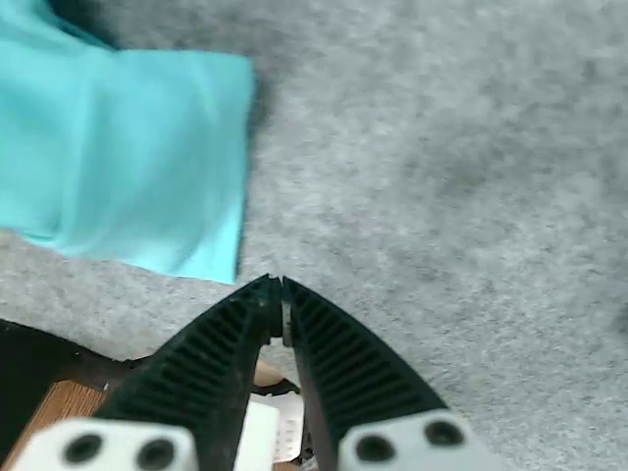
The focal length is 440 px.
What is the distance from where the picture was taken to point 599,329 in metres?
0.196

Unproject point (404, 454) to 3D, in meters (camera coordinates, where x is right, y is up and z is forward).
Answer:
(0.016, -0.037, 0.073)

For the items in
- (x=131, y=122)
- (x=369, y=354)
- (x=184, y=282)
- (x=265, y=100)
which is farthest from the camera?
(x=184, y=282)

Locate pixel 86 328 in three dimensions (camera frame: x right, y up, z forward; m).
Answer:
(-0.121, -0.054, 0.244)

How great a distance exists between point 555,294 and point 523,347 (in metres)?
0.036

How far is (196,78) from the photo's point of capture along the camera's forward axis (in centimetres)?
13.1

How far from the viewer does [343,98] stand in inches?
5.75

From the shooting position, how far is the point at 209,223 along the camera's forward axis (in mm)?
174

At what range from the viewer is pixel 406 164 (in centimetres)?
15.8

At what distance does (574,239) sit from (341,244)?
88 mm

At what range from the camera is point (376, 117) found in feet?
0.488

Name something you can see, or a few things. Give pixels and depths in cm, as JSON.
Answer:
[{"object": "teal shirt", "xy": [128, 167], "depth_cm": 12.3}]

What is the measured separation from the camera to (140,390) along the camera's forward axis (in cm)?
8.8

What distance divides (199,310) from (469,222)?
5.29 inches

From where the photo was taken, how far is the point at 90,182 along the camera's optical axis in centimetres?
11.6

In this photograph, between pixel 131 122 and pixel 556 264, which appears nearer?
pixel 131 122

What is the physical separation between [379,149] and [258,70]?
4.9 centimetres
